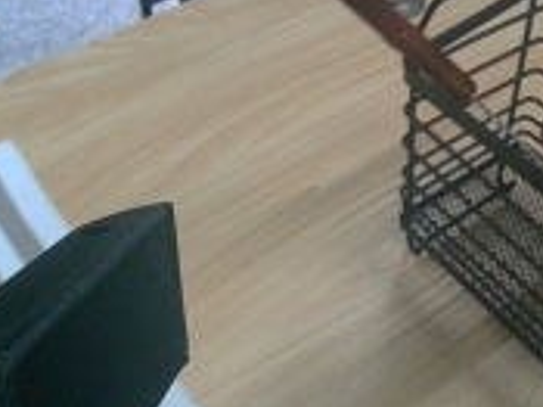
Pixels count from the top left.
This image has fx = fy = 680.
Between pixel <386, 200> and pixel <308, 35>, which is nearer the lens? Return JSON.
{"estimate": "pixel <386, 200>"}

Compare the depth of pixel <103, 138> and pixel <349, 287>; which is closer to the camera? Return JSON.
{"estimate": "pixel <349, 287>"}

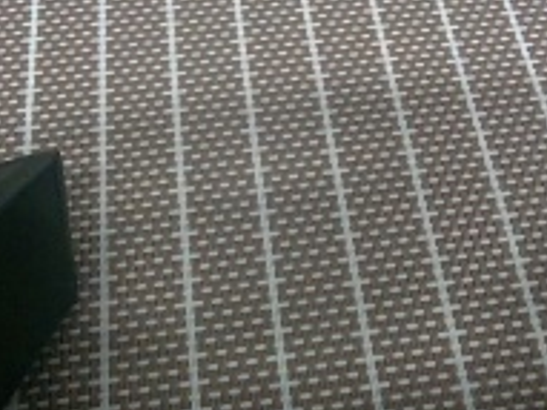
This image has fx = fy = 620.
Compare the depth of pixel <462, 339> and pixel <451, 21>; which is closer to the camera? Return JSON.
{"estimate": "pixel <462, 339>"}

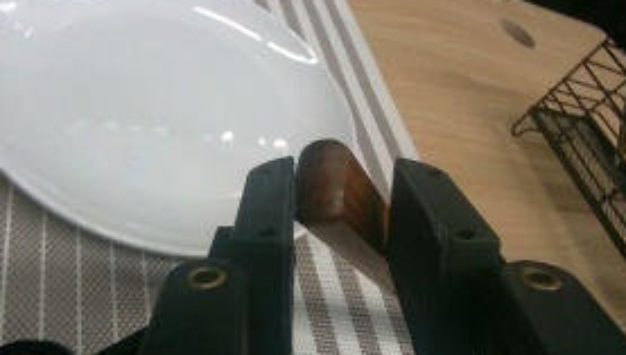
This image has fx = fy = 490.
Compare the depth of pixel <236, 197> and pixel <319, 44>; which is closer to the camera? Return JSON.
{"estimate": "pixel <236, 197>"}

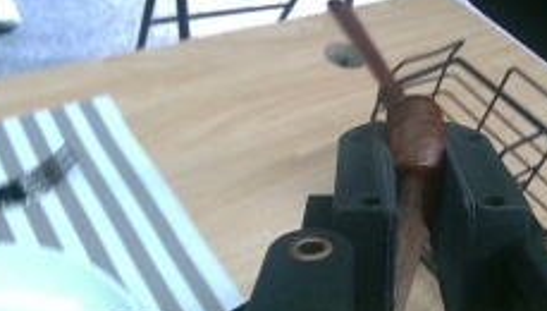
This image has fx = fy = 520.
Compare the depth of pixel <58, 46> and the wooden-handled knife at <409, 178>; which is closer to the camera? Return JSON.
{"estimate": "wooden-handled knife at <409, 178>"}

